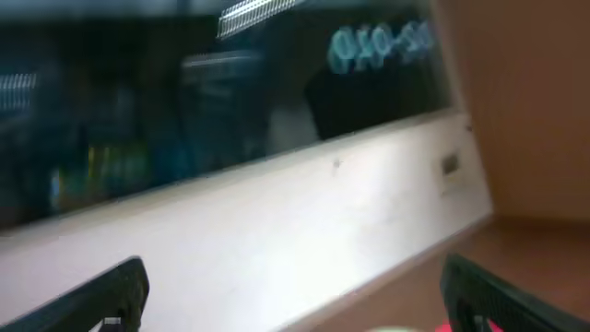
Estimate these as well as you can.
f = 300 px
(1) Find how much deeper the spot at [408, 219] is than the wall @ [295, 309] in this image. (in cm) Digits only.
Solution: 17
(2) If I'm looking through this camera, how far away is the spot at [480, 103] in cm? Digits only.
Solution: 98
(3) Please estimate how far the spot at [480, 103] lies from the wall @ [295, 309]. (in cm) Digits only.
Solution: 87
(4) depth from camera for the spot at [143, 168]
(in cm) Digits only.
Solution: 63
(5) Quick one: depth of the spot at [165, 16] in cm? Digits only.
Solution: 68
